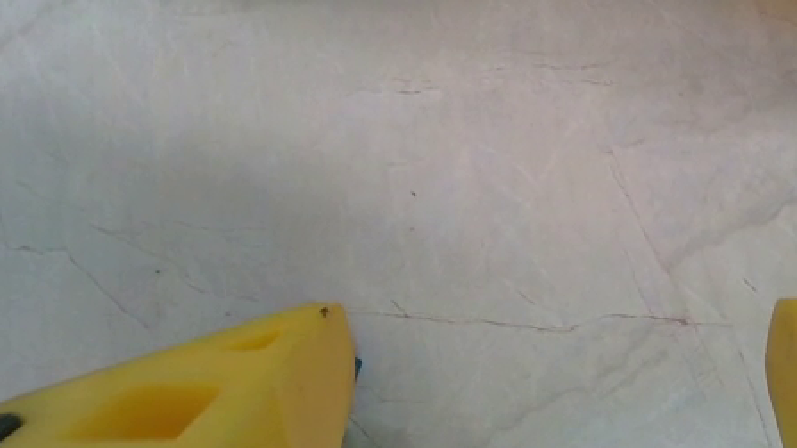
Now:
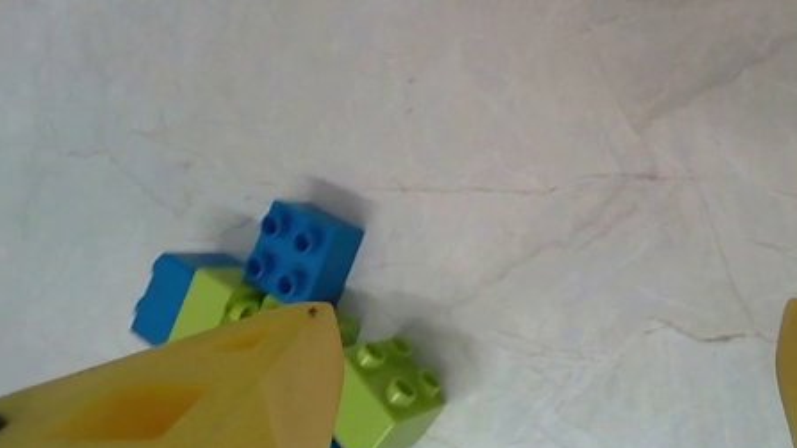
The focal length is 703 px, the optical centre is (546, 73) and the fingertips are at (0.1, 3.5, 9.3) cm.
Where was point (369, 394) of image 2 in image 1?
out of view
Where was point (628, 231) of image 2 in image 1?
[656, 380]
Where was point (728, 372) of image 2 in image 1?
out of view
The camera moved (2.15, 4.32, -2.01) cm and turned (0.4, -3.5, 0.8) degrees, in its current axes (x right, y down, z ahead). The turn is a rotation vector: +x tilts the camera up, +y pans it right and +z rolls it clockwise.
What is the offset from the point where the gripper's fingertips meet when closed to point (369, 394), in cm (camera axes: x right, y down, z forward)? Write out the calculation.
Same point in image 1: out of view, so can't triangulate
Estimated depth ≈ 21.8 cm
Right of the camera = (x - centre x) * depth / focal length = (369 - 546) * 21.8 / 703 = -5.5 cm
Down from the camera = (y - centre y) * depth / focal length = (394 - 73) * 21.8 / 703 = 10.0 cm
Offset = (right, down, depth) - fingertips = (-5.5, 10.0, 21.8) - (0.1, 3.5, 9.3) = (-5.6, 6.5, 12.5) cm
Is that point where the fingertips would close? no
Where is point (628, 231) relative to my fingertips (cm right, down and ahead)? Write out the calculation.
Same point in image 1: (656, 380)
Lens distortion: small
With the camera's turn undone = (656, 380) rotated by (-0.4, 3.5, -0.8) degrees = (705, 388)
Parallax in y = 388 - 231 = 157 px
Pixels from centre = 388 - 73 = 315 px
Depth = (focal length * move down - pixels from centre * move ahead) / parallax = (703 * 4.32 - 315 * (-2.01)) / 157 = (3036.96 - (-633.15)) / 157 = 3670.11 / 157 = 23.4 cm
Right of the camera = (x - centre x) * depth / focal length = (628 - 546) * 23.4 / 703 = 2.7 cm
Down from the camera = (y - centre y) * depth / focal length = (231 - 73) * 23.4 / 703 = 5.3 cm
Offset = (right, down, depth) - fingertips = (2.7, 5.3, 23.4) - (0.1, 3.5, 9.3) = (2.6, 1.8, 14.1) cm
Is that point where the fingertips would close? no
